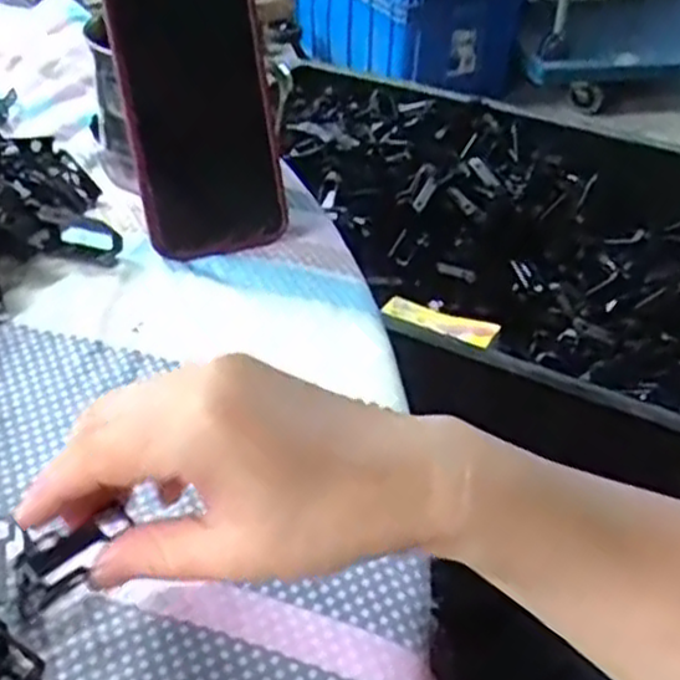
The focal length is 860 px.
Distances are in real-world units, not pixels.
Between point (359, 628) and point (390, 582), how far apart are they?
0.071ft

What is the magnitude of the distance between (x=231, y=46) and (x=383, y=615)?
0.982 feet

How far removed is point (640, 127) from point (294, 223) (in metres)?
2.540

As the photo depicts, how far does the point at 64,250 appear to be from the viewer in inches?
18.50

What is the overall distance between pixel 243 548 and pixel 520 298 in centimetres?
67.3

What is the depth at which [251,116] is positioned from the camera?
0.459 metres

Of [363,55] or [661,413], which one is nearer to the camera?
[661,413]

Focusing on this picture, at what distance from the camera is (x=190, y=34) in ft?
1.469

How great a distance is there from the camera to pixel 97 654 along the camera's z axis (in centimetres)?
29.5

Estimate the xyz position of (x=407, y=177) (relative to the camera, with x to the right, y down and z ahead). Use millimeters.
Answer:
(72, -174, 918)

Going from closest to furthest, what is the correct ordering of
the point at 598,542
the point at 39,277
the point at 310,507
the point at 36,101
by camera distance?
the point at 310,507 < the point at 598,542 < the point at 39,277 < the point at 36,101

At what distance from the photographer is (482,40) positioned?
2412 mm

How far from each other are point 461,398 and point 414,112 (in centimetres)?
44.4

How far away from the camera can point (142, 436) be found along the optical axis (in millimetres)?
256

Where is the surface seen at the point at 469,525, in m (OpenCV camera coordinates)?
(0.039, 0.057, 0.267)

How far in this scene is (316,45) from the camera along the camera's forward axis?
2733 mm

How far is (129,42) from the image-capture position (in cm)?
44.0

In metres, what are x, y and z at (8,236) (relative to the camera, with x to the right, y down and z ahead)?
(-0.173, -0.054, 0.446)

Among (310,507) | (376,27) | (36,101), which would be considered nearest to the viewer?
(310,507)

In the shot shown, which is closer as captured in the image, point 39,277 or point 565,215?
point 39,277

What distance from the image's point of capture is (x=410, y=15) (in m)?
2.324

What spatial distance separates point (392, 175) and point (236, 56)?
18.77 inches

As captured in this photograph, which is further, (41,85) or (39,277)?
(41,85)
